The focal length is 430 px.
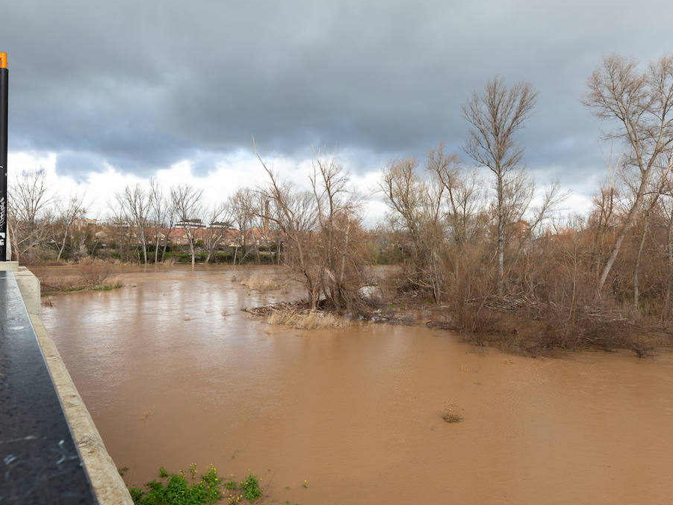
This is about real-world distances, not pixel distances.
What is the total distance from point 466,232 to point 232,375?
18.9 metres

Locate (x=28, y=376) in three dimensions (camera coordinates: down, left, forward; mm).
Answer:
(584, 1450, 2018)

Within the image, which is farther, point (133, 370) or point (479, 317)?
point (479, 317)

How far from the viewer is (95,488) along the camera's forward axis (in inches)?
58.2

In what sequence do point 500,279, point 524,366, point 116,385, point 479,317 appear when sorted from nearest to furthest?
point 116,385
point 524,366
point 479,317
point 500,279

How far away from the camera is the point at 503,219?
20815mm

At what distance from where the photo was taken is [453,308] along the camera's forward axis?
16.0m

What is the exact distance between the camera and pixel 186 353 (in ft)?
41.9

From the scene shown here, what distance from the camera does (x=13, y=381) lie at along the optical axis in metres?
1.95

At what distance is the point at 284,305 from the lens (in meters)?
20.6

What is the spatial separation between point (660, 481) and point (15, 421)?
8.23m

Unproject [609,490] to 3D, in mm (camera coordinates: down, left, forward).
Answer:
(3386, -3881, 6159)

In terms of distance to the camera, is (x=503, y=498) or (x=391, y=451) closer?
(x=503, y=498)

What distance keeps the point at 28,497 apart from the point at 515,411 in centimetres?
948

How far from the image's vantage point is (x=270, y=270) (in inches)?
1826

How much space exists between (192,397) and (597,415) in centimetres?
843

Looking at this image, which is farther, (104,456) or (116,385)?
(116,385)

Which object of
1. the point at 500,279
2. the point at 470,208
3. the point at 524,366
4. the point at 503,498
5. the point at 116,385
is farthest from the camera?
the point at 470,208

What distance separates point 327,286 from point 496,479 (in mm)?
12823

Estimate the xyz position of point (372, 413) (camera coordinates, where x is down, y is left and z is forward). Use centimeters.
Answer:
(328, -72, 877)

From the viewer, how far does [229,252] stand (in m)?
63.4

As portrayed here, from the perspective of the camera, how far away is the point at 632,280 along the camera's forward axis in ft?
64.7

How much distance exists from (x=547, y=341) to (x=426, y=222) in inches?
454
